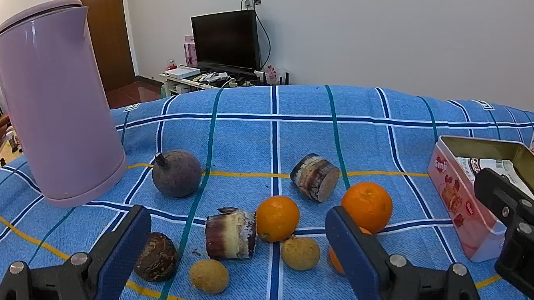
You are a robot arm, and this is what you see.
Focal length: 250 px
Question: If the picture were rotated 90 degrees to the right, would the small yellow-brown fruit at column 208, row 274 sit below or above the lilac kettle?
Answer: Below

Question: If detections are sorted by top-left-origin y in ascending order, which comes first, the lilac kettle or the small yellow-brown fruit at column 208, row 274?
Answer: The lilac kettle

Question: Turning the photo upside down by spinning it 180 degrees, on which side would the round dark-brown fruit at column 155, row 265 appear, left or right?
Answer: Right

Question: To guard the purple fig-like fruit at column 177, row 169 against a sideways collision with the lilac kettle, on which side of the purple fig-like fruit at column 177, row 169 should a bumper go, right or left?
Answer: Left

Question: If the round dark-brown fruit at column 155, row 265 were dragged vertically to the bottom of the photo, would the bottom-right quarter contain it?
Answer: No

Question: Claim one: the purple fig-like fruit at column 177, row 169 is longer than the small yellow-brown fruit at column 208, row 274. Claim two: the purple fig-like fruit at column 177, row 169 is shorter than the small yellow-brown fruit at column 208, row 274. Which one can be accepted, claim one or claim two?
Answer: Claim one

